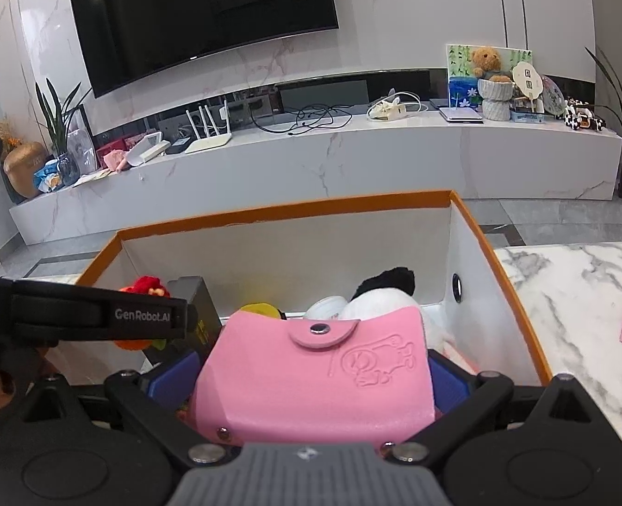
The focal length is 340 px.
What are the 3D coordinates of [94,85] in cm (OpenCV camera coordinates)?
(-106.4, -84.3, 132.0)

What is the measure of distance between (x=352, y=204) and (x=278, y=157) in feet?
3.635

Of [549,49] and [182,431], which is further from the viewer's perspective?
[549,49]

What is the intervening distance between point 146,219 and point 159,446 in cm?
170.0

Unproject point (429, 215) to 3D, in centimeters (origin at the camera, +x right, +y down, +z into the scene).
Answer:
(9.0, -2.9, 25.2)

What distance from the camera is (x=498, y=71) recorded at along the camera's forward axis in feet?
3.602

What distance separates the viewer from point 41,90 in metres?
1.405

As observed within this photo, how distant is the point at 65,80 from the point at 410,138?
5.977ft

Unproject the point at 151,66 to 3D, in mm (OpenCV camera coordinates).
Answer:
(-705, -837, 1266)

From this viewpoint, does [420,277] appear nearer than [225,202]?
Yes

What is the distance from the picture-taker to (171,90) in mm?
1433

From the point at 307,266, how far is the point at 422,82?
1.355m

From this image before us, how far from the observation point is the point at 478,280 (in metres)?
0.200

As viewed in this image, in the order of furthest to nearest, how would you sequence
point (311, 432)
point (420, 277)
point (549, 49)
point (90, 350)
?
point (549, 49), point (420, 277), point (90, 350), point (311, 432)

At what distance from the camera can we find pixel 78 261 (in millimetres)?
1460

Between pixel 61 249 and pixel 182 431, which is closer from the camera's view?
pixel 182 431

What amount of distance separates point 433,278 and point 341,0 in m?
1.328

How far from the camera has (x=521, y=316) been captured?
0.136m

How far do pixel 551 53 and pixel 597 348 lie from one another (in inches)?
58.87

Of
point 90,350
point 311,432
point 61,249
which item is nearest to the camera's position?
point 311,432

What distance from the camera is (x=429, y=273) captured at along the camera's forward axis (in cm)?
28.1

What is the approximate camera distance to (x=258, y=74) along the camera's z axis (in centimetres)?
135.8

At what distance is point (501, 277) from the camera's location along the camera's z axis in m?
0.160
